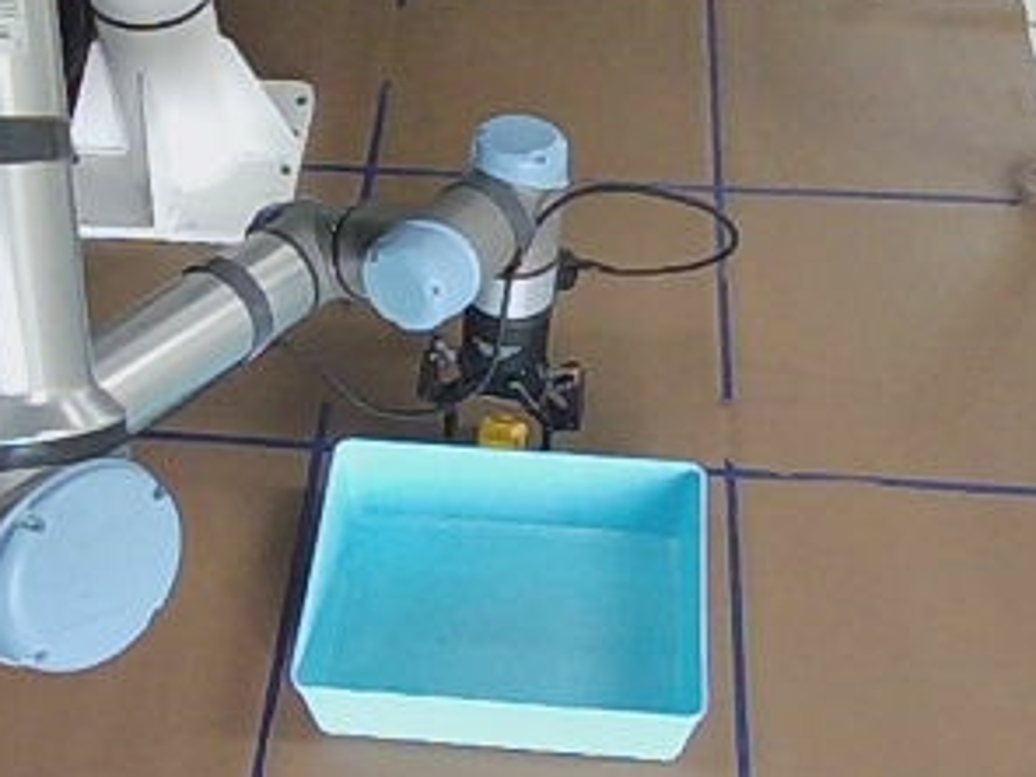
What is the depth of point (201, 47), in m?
1.324
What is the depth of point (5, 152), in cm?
62.5
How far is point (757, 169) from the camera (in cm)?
148.0
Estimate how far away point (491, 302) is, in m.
1.059
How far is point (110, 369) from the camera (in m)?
0.858
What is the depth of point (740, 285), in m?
1.380
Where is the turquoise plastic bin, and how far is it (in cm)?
(523, 600), 114.9 cm
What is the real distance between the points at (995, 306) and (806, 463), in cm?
30.8
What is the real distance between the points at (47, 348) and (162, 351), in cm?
22.9
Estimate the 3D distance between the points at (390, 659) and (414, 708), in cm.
10.2
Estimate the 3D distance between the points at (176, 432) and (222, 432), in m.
0.045
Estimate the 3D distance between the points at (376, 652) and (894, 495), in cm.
51.1
